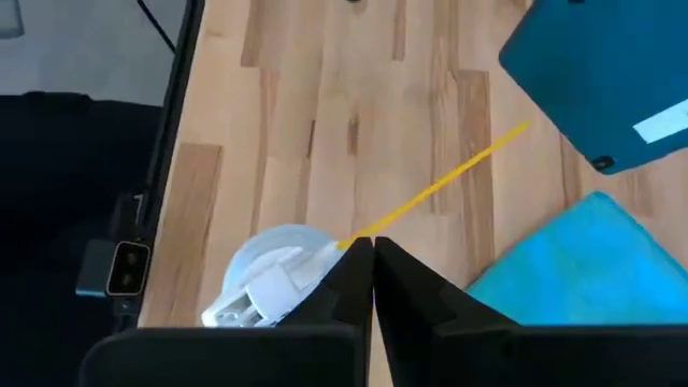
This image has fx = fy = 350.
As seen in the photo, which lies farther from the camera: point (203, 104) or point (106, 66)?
Point (106, 66) is the farther one.
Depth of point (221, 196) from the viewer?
The camera is 0.343 meters from point (221, 196).
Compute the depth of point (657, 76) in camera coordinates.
0.158 meters.
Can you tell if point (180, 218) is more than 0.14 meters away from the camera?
Yes
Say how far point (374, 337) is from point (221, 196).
Somewhere around 0.198 meters.
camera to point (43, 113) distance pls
Depth: 0.538 meters.
